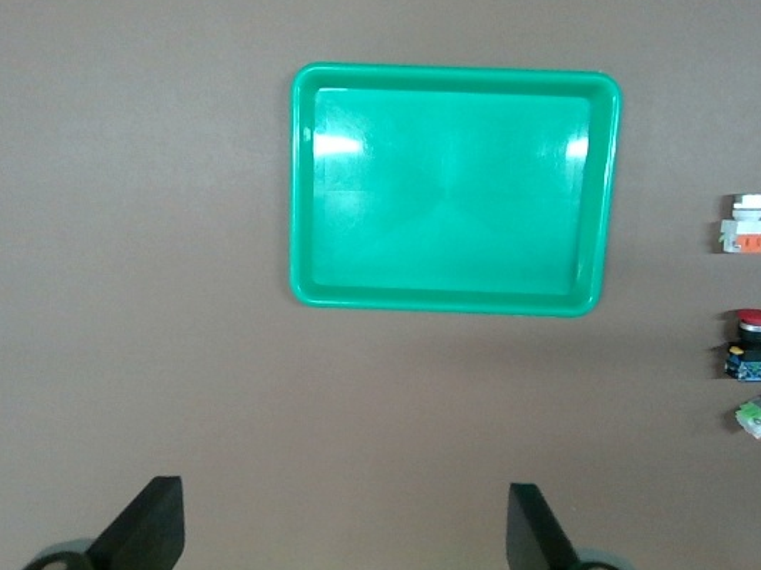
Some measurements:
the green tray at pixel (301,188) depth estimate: 59.0 centimeters
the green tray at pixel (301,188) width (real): 33.9 centimeters
